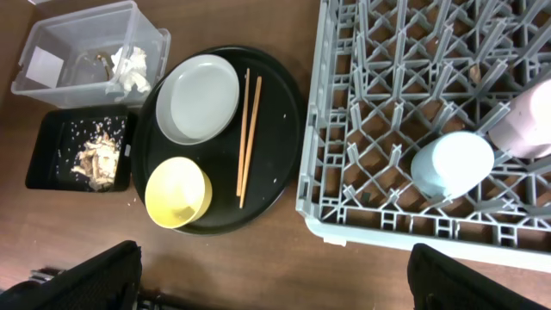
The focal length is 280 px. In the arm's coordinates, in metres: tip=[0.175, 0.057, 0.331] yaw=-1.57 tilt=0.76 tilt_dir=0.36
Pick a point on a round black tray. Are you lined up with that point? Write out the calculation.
Round black tray: at (281, 106)
Going straight down, the gripper lands at: (347, 238)
Offset right in the image ≈ -0.101 m
Offset up in the image ≈ 0.223 m
Image right, in the arm's axes = (cos(yaw), sin(yaw)) = (cos(-1.57), sin(-1.57)) = (0.001, -1.000)
Image up, in the arm's axes = (-sin(yaw), cos(yaw)) = (1.000, 0.001)
Move = offset right · image right + offset up · image up = -0.101 · (0.001, -1.000) + 0.223 · (1.000, 0.001) = (0.223, 0.101) m
Goal = tip + move = (0.175, 0.057) + (0.223, 0.101) = (0.398, 0.158) m
Distance to move = √(0.223² + 0.101²) = 0.245 m
Lined up (within 0.02 m)? 0.245 ≥ 0.02, so no
